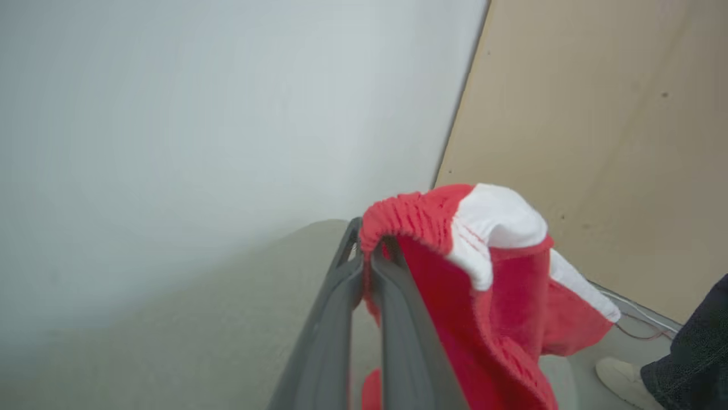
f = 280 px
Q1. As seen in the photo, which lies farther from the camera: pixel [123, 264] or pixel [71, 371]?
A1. pixel [123, 264]

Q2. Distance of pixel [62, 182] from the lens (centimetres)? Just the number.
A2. 31.3

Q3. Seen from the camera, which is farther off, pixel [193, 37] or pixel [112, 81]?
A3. pixel [193, 37]

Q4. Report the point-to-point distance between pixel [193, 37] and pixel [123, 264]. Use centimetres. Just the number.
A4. 34.1

